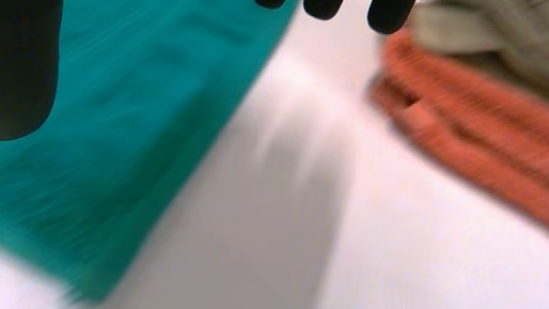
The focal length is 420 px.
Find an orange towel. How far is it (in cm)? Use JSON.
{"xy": [492, 132], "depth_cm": 23.1}
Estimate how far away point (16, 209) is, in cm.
15.7
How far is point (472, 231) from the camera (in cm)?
22.0
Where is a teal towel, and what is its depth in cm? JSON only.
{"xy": [162, 51], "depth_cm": 26.7}
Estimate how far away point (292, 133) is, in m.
0.241
